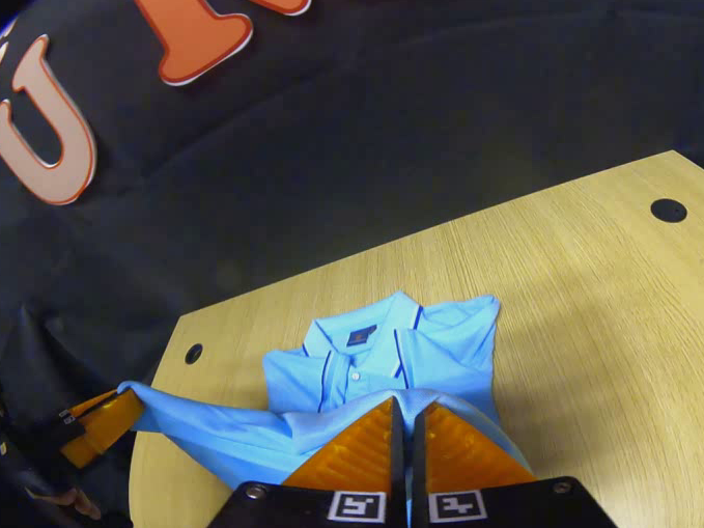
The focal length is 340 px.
0.2 meters: is the surface at 232,257 farther than that from the camera? Write 1 for yes and 0 for no. 1
I want to know how far the surface at 342,218 is from the surface at 508,333. Tell me briefly. Somewhere around 0.29 meters.
The surface at 589,74 is less than 0.16 meters from camera, true? Write 1 for yes and 0 for no. 0
